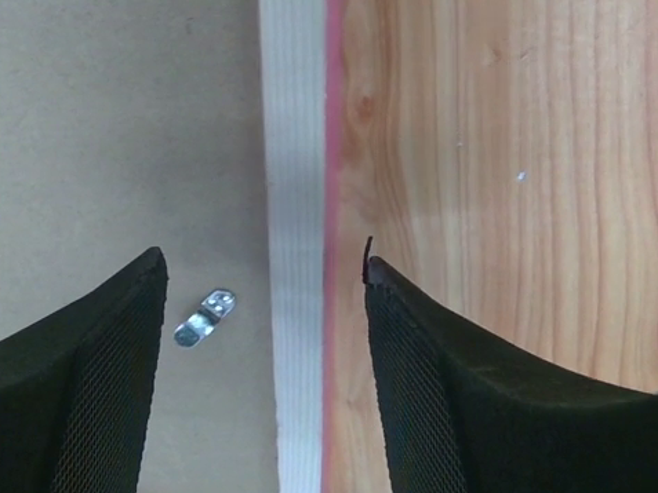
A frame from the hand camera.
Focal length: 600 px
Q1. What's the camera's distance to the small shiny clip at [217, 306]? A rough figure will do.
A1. I'd estimate 0.18m.

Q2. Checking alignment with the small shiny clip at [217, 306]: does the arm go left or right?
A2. I'm going with left.

